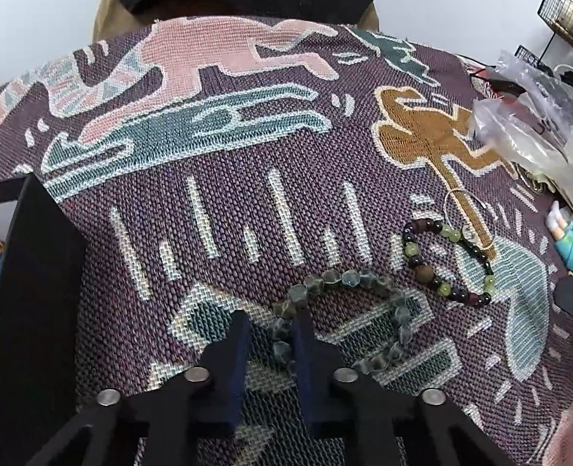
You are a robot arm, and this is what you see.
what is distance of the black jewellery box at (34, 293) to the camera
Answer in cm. 7.8 cm.
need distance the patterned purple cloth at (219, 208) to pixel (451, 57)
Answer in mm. 424 mm.
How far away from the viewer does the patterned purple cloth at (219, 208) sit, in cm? 15.4 cm.
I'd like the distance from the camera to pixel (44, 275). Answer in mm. 86 mm.
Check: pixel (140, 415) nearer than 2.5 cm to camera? No.
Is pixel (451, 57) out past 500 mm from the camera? No.
